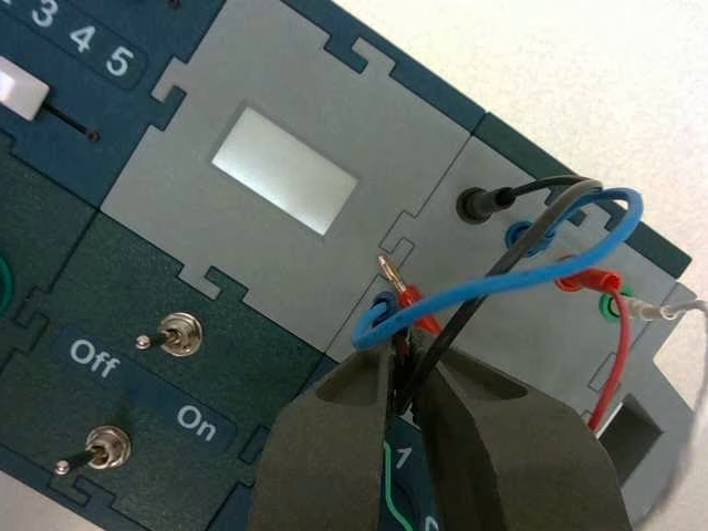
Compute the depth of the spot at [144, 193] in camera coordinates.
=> about 176 mm
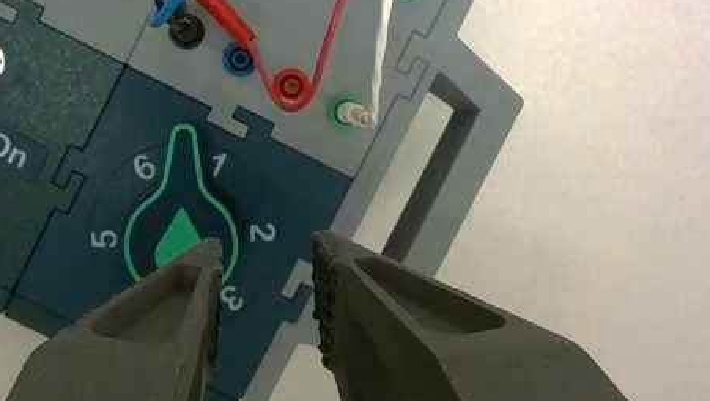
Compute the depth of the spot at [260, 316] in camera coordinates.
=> about 267 mm
